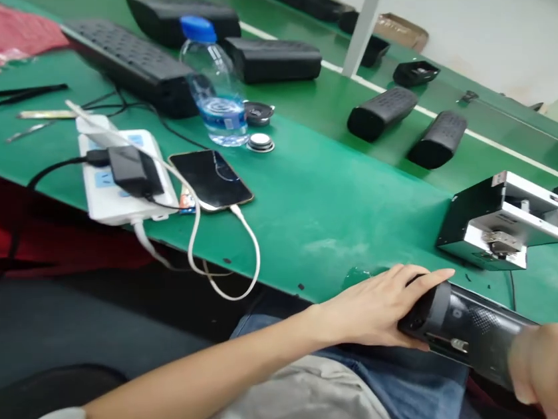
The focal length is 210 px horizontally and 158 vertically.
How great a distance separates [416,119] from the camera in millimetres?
556

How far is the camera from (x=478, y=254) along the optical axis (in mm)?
278

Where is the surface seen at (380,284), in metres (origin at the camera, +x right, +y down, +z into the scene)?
(0.136, 0.140, 0.271)

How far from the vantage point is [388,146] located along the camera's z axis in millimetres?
481

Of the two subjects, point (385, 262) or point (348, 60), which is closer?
point (385, 262)

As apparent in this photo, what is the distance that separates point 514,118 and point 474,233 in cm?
117.0

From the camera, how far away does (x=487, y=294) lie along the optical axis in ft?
0.953

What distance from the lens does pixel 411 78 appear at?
66.1cm

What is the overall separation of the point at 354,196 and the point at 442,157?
24.8 cm

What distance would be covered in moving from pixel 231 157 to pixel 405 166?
1.297 ft

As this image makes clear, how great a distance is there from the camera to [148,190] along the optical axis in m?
0.350

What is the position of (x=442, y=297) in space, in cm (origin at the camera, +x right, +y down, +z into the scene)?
(19.3, 14.7, 21.3)

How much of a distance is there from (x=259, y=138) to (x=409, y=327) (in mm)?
466

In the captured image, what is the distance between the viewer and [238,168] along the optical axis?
1.438 ft

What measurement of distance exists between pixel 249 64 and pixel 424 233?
65.3cm

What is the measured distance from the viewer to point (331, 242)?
35.1 centimetres

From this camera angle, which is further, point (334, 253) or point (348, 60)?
point (348, 60)

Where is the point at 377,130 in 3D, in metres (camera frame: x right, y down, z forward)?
(0.218, -0.244, 0.426)

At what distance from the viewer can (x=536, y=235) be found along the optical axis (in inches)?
9.41

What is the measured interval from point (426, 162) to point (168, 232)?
51.8cm
